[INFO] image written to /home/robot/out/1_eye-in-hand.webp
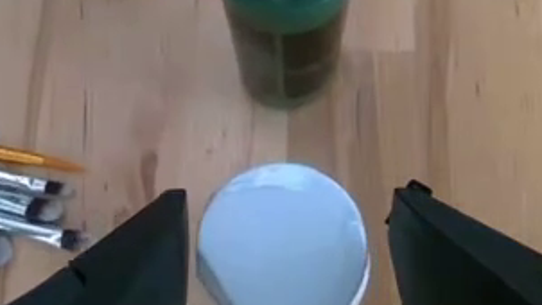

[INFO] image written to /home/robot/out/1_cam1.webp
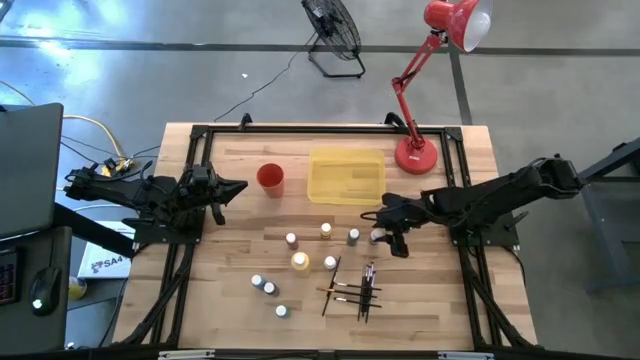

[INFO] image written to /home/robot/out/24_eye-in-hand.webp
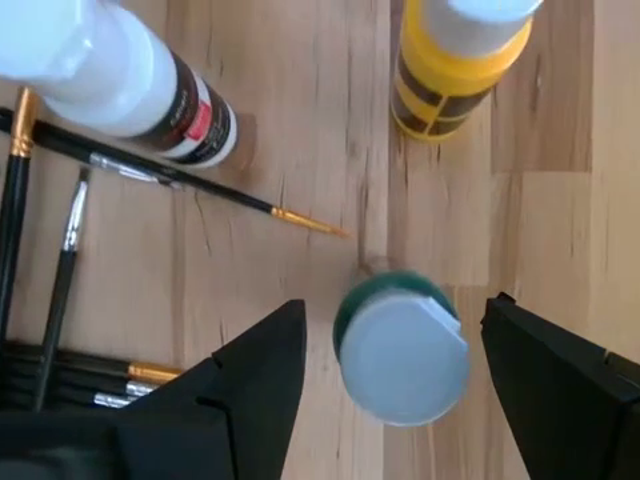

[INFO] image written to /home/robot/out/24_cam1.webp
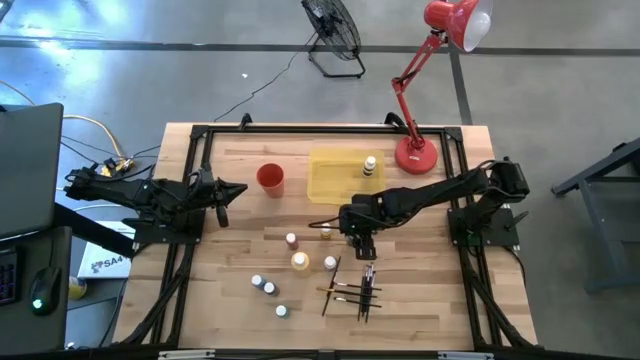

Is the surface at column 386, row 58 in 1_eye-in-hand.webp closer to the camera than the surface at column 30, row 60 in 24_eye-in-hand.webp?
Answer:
nope
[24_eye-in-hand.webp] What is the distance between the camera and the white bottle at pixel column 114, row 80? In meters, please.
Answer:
0.111 m
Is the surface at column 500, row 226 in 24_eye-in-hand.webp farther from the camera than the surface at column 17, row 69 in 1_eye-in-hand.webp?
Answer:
nope
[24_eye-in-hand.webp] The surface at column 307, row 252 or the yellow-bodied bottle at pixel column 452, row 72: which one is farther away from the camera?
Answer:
the surface at column 307, row 252
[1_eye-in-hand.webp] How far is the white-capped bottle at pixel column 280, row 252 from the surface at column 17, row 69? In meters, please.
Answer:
0.149 m
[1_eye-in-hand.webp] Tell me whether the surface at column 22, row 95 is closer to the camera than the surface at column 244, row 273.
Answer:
nope
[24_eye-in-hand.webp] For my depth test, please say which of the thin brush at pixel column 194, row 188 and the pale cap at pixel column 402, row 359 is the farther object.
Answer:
the thin brush
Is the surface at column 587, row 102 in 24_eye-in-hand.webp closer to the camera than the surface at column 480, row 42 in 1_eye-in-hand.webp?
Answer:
yep
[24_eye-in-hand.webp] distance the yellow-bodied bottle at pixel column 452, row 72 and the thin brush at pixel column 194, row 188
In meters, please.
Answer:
0.124 m
